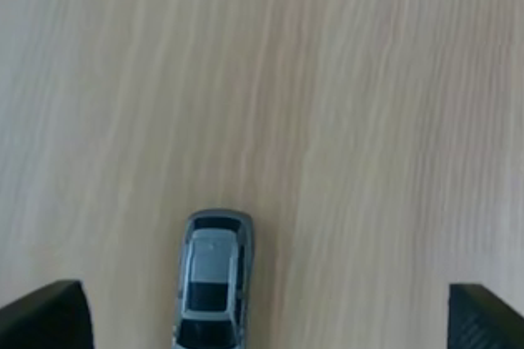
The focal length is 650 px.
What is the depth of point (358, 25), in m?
0.28
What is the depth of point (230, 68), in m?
0.27
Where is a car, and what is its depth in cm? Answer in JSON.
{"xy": [217, 241], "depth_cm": 23.3}
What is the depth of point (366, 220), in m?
0.26
